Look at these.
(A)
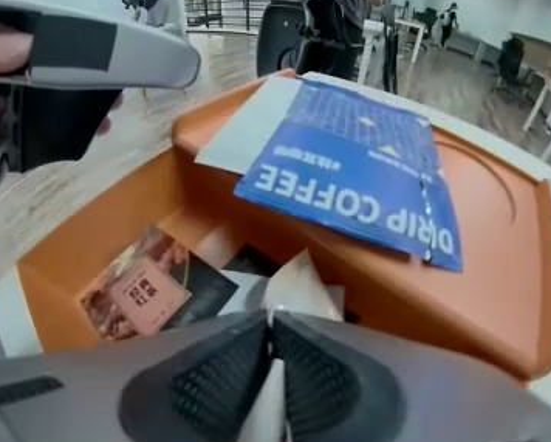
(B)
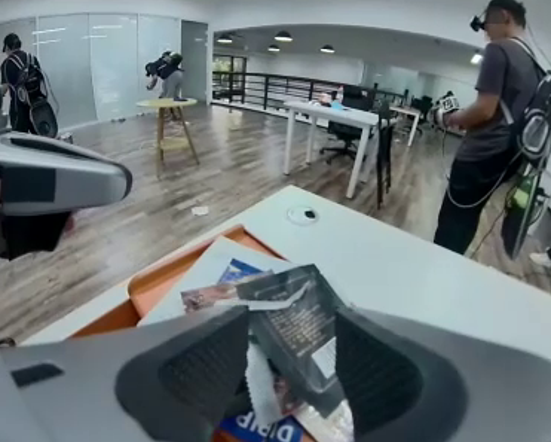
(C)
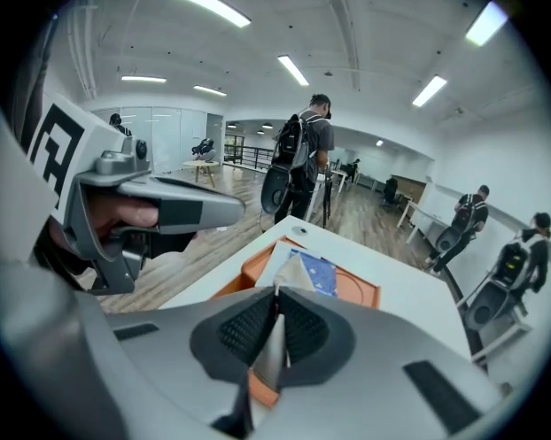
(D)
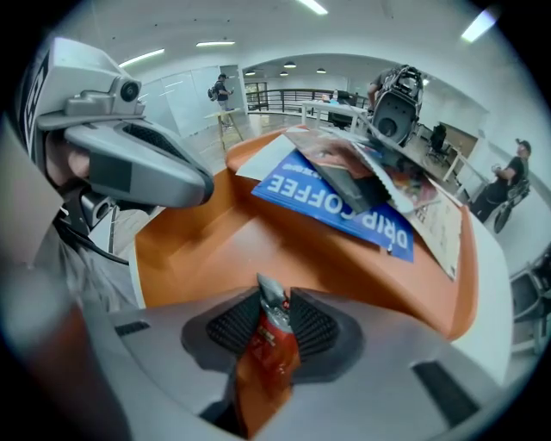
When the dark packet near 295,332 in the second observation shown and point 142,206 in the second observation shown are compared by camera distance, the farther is point 142,206 in the second observation shown.
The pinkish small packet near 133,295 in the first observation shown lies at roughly 14 cm from the camera.
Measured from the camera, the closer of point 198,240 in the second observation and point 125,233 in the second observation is point 198,240 in the second observation.
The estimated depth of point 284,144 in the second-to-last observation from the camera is 102 cm.
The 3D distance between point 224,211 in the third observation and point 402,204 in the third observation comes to 584 cm.
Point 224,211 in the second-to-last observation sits 11 cm from the camera.
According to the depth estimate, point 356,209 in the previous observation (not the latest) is 320 cm from the camera.
